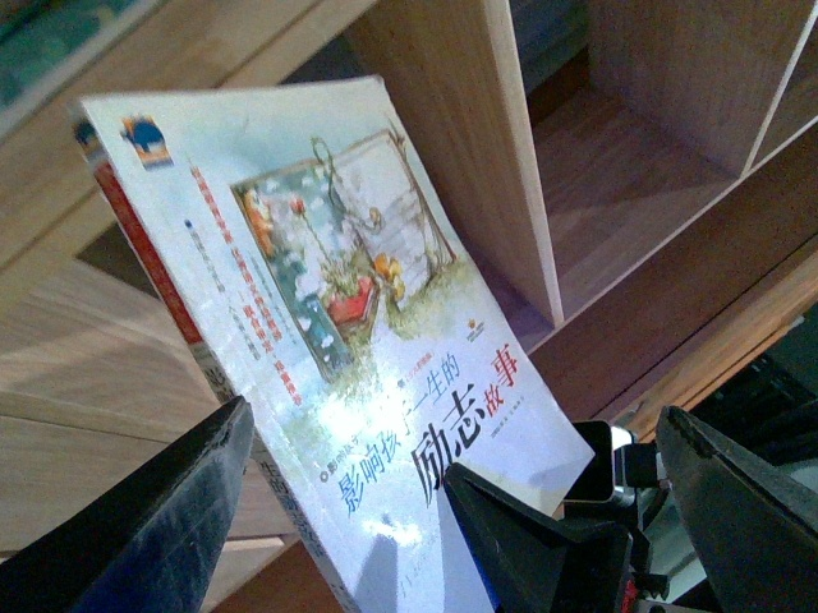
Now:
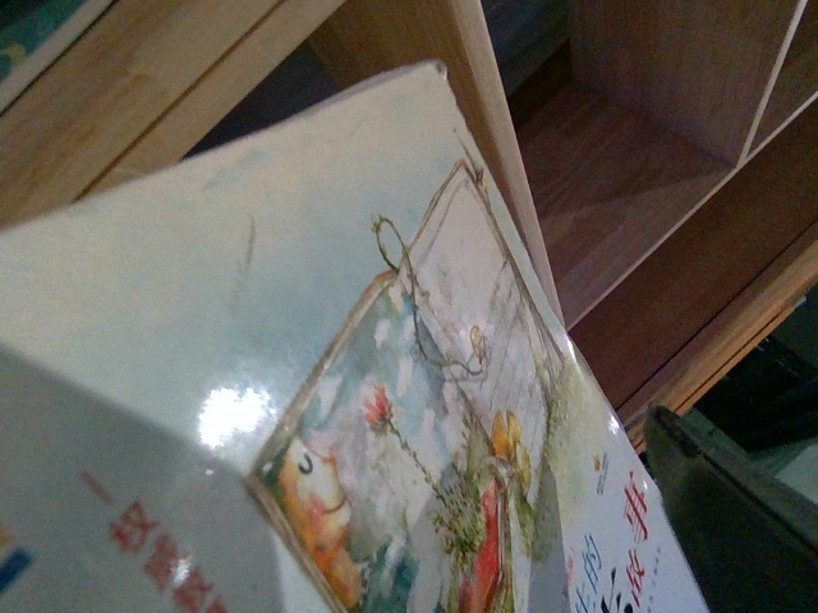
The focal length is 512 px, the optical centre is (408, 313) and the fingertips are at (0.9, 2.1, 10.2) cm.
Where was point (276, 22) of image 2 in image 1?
[330, 6]
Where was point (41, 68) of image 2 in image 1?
[129, 26]
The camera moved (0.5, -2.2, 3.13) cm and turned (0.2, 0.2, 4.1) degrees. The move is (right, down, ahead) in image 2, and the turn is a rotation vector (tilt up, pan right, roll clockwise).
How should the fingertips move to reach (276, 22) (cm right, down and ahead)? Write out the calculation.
Match in image 1: (330, 6)
Lens distortion: small
With the camera's turn undone = (330, 6) rotated by (-0.2, -0.2, -4.1) degrees = (307, 15)
Shift in x = 307 − 276 = 31 px
Pixels from centre = 307 − 408 = -101 px
Depth = (focal length × move right − pixels from centre × move ahead) / shift = (512 × 0.5 − (-101) × 3.13) / 31 = (256 − (-316.13)) / 31 = 572.13 / 31 = 18.5 cm
Right of the camera ≈ -4.8 cm
Down from the camera ≈ -10.7 cm
From the fingertips = (right, down, depth) − fingertips = (-4.8, -10.7, 18.5) − (0.9, 2.1, 10.2) = (-5.7, -12.8, 8.3) cm
If I closed now, would that point be between the fingertips? no
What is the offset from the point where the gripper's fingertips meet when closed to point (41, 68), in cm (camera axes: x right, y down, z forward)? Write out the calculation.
Match in image 1: (129, 26)
Lens distortion: small
With the camera's turn undone = (129, 26) rotated by (-0.2, -0.2, -4.1) degrees = (107, 49)
Shift in x = 107 − 41 = 66 px
Pixels from centre = 107 − 408 = -301 px
Depth = (focal length × move right − pixels from centre × move ahead) / shift = (512 × 0.5 − (-301) × 3.13) / 66 = (256 − (-942.13)) / 66 = 1198.13 / 66 = 18.2 cm
Right of the camera ≈ -13.2 cm
Down from the camera ≈ -8.8 cm
From the fingertips = (right, down, depth) − fingertips = (-13.2, -8.8, 18.2) − (0.9, 2.1, 10.2) = (-14.1, -10.9, 8.0) cm
If I closed now, would that point be between the fingertips? no
